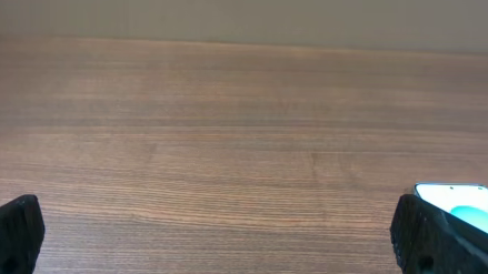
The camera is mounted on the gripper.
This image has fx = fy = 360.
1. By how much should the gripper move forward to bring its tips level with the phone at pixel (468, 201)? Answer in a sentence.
Along the gripper's pointing direction, the phone at pixel (468, 201) lies ahead of the fingertips by 16.9cm.
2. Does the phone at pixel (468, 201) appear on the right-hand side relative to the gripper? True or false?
True
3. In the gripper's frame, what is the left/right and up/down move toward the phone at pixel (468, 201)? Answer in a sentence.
The sideways and vertical offset from the gripper's axis to the phone at pixel (468, 201) is 22.0cm right and 15.9cm down.
